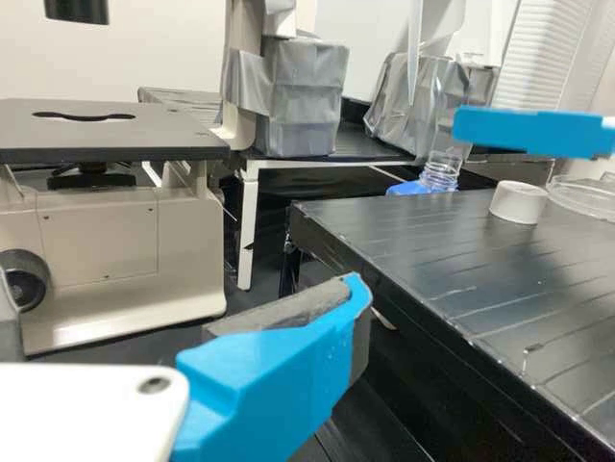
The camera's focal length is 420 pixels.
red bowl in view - no
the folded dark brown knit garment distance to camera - can't see any folded dark brown knit garment
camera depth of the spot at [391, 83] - 0.549 m
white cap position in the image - [519, 202]
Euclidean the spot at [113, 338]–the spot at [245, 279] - 0.147 m
